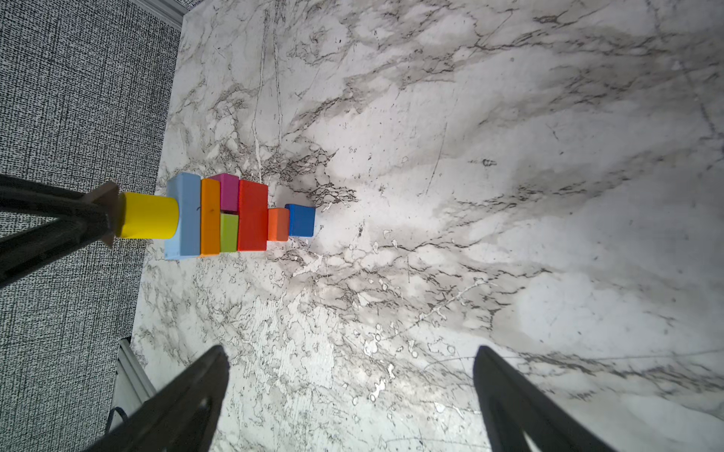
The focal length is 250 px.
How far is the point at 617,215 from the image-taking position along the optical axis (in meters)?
0.139

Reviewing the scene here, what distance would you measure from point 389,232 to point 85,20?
72.7cm

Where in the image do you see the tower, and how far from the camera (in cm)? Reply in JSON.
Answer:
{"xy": [219, 215], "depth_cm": 20.8}

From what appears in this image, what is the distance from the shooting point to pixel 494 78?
7.11 inches

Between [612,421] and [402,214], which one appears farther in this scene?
[402,214]

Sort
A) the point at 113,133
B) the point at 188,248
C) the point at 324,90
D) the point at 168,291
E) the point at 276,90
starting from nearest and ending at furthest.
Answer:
the point at 188,248 < the point at 324,90 < the point at 276,90 < the point at 168,291 < the point at 113,133

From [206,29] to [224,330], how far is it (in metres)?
0.510

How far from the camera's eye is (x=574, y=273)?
14.7cm

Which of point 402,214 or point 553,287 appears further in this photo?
point 402,214

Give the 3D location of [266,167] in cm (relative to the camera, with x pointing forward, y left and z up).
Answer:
(32.9, 11.0, 6.0)

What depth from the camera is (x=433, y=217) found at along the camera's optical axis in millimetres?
198

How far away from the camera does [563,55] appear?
0.521 feet

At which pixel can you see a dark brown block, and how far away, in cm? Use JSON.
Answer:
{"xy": [111, 213], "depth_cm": 15.6}

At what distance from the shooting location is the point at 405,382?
0.650 feet

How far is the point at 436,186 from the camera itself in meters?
0.198

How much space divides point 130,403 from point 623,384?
78.8 cm

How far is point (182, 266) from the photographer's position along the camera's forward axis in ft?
1.462

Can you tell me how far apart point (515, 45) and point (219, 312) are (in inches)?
16.91

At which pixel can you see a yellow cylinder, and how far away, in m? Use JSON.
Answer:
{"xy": [149, 216], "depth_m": 0.172}

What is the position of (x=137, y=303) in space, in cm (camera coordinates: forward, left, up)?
(56.1, 47.5, -17.9)
